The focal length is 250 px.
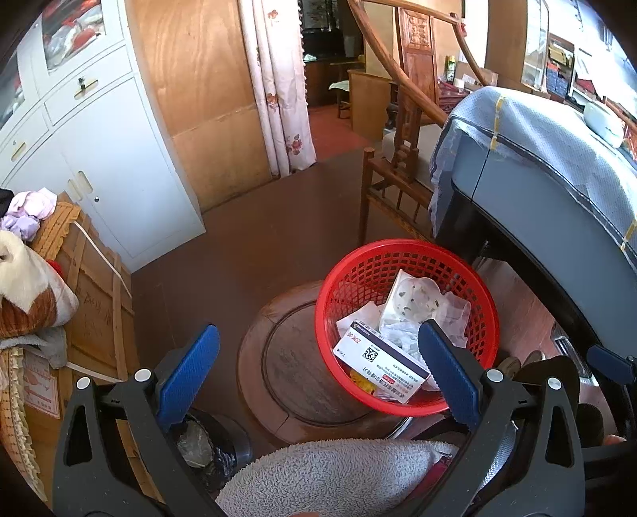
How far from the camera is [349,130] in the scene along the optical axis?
2080mm

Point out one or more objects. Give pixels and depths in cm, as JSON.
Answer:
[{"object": "red basket", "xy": [339, 278], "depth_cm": 27.3}, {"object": "medicine box", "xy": [382, 362], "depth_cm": 22.9}, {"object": "white mask", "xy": [410, 298], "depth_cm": 27.7}, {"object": "round wooden stool", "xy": [279, 358], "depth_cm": 38.1}]

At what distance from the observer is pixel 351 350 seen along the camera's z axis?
0.799 feet

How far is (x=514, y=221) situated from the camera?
18.1cm

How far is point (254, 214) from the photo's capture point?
1.23 metres

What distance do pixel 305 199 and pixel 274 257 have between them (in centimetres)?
42.2

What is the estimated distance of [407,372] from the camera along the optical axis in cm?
21.7

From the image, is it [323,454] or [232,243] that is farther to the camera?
[232,243]

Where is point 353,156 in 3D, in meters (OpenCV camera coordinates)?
(0.240, -0.689, 1.614)

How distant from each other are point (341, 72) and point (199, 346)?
340.2cm

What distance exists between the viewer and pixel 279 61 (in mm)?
1040

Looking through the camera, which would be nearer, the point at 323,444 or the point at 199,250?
the point at 323,444

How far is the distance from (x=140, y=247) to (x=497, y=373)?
1.31m

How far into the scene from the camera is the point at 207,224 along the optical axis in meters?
1.21

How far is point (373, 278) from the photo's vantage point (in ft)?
1.07

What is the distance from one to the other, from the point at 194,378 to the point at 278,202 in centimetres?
127.6

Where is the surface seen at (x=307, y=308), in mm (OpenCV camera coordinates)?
(-21, 98, 439)

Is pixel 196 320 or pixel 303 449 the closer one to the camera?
pixel 303 449
